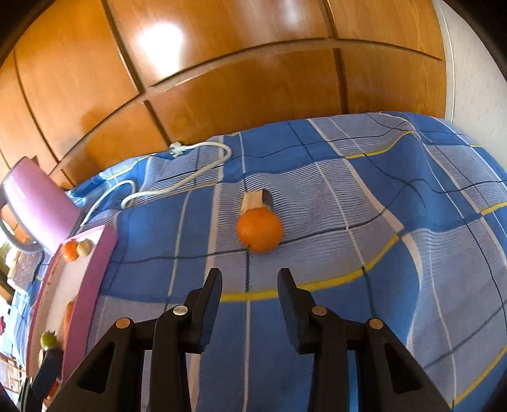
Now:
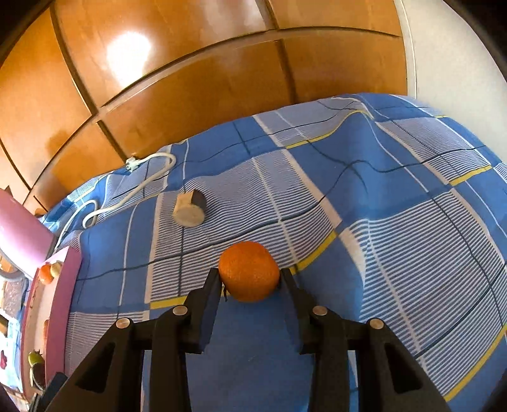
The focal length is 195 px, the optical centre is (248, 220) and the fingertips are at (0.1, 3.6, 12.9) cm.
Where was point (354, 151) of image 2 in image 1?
[413, 171]
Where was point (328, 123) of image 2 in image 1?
[381, 139]
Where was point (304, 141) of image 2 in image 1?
[362, 154]
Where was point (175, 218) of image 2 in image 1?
[240, 212]
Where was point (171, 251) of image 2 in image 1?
[234, 245]
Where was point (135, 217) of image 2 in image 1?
[189, 204]
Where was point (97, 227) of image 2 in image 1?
[138, 209]
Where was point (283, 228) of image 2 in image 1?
[350, 234]
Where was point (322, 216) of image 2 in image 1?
[384, 226]
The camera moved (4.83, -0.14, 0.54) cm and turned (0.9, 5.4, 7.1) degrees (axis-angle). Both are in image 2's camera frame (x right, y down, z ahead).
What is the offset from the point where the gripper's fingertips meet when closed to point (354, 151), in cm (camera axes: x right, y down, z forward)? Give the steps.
In image 1: (413, 171)
Lens distortion: too large to triangulate
Depth by eye ≈ 16.0 cm
Right of the camera ≈ 10.2 cm
Down from the camera ≈ -6.6 cm
Offset = (right, down, depth) - fingertips = (10.2, -6.6, 16.0) - (0.1, 3.6, 12.9) = (10.1, -10.2, 3.1) cm
Between the fingers? no
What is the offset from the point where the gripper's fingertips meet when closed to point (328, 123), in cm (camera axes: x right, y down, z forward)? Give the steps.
In image 1: (381, 139)
Lens distortion: too large to triangulate
Depth by eye ≈ 24.8 cm
Right of the camera ≈ 11.9 cm
Down from the camera ≈ -14.5 cm
Offset = (right, down, depth) - fingertips = (11.9, -14.5, 24.8) - (0.1, 3.6, 12.9) = (11.8, -18.1, 11.9) cm
Between the fingers? no
